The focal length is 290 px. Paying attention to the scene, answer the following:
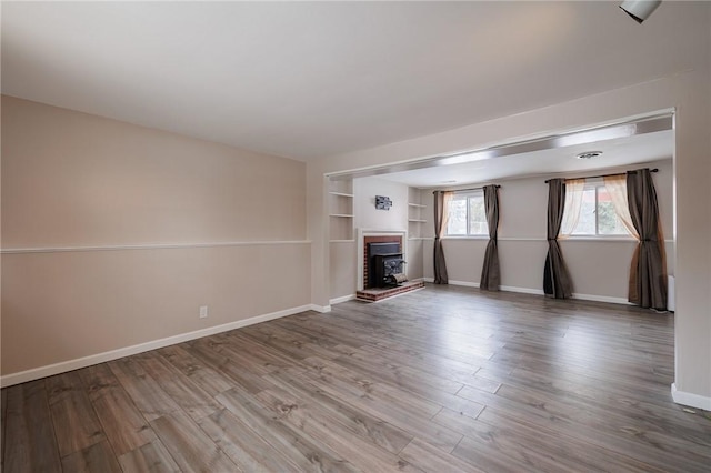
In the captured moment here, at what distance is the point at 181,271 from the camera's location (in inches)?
135

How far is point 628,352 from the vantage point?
3.07 metres

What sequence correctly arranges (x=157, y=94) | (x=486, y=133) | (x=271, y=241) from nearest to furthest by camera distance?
(x=157, y=94) → (x=486, y=133) → (x=271, y=241)

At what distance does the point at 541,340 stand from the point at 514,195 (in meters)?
3.82

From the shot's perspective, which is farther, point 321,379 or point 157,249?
point 157,249

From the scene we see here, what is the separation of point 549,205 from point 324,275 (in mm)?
4653

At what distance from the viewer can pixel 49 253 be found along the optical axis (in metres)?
2.62

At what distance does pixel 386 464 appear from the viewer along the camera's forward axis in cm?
159

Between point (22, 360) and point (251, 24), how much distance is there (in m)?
3.28

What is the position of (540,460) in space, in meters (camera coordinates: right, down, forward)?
(1.02, 1.23, 1.61)

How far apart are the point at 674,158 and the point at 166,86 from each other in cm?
394

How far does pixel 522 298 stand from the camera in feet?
18.6

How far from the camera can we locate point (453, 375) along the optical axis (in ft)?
8.48

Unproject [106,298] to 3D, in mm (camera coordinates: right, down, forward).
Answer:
(-2479, 613, 2904)

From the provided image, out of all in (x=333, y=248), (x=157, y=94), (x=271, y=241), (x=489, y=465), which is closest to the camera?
(x=489, y=465)

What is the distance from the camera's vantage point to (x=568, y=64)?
6.57 ft

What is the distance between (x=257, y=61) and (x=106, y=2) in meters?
0.78

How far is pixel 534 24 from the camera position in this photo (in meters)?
1.63

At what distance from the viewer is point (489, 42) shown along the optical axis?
1781 millimetres

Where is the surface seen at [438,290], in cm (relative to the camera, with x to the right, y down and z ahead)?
(184, 120, 649)

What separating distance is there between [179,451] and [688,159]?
12.8 ft

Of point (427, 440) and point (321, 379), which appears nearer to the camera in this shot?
point (427, 440)
